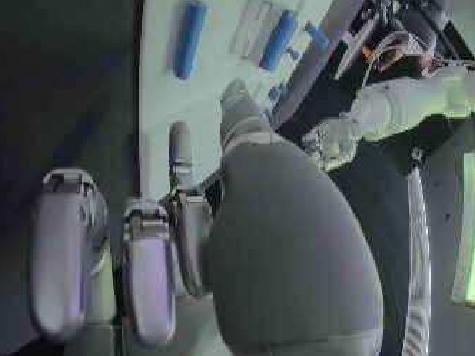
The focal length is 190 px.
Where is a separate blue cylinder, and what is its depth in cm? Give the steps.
Pixel: (195, 12)
Edge pixels: (178, 76), (198, 0)
Span in pixels = √((198 − 178)² + (76 − 0)²) = 79 px
Physical span ≈ 4.9 cm
Distance = focal length × physical span / span in pixels = 190 × 4.9 / 79 = 11.8 cm
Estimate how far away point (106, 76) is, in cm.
11.1
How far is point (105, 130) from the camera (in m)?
0.14
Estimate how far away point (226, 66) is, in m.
0.20
